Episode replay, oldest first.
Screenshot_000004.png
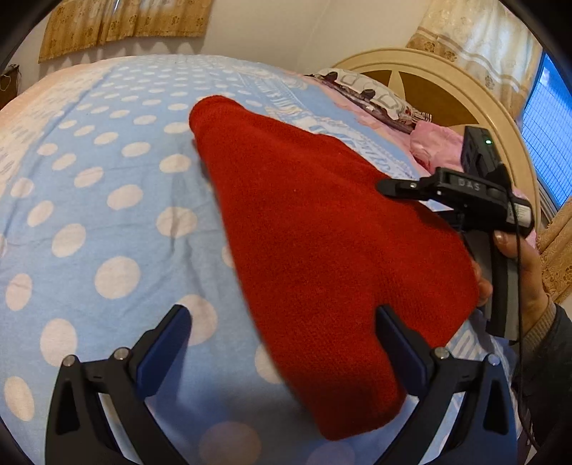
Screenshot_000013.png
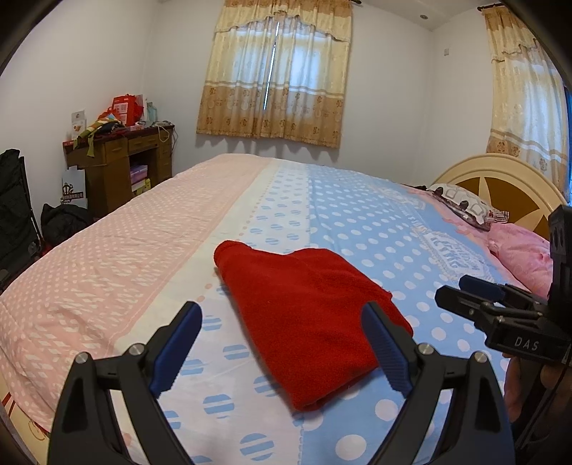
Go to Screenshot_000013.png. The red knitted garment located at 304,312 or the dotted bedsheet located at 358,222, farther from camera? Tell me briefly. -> The dotted bedsheet is deeper.
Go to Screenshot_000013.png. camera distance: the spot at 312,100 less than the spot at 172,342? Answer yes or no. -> No
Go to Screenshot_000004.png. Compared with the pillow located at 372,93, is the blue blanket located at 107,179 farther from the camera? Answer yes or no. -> No
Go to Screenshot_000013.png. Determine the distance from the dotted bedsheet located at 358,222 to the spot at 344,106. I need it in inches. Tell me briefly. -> Somewhere around 60.6 in.
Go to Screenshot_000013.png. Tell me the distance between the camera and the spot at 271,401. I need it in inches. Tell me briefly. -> Estimated at 5.7 in.
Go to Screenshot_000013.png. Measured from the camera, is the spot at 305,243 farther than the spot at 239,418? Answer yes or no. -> Yes
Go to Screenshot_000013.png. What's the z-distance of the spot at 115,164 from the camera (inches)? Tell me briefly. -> The depth is 40.9 in.
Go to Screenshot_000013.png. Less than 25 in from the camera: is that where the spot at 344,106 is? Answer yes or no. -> No
